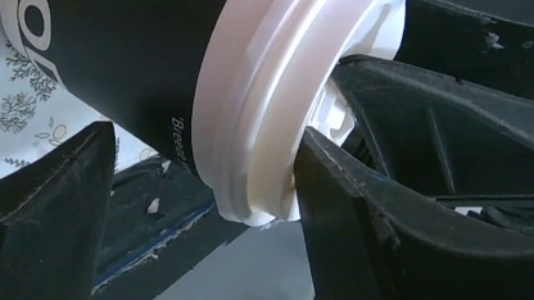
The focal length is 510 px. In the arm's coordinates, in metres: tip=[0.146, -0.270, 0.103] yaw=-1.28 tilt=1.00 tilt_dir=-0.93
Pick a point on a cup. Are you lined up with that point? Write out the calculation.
Cup: at (200, 36)
Spot straight below the gripper: (20, 53)
Error right in the picture ~ -0.008 m (measured parallel to the ground, though from here the point appears right of the landing spot)
Error up in the picture ~ 0.040 m
Picture right, in the arm's axes = (cos(yaw), sin(yaw)) = (cos(-1.28), sin(-1.28)) = (0.287, -0.958)
Picture up, in the arm's axes = (-sin(yaw), cos(yaw)) = (0.958, 0.287)
Move = error right * picture right + error up * picture up = -0.008 * (0.287, -0.958) + 0.040 * (0.958, 0.287) = (0.036, 0.019) m
Target = tip + move = (0.146, -0.270) + (0.036, 0.019) = (0.182, -0.251) m
Distance to move = sqrt(0.036**2 + 0.019**2) = 0.041 m
Lined up (within 0.02 m)? 0.041 >= 0.02, so no
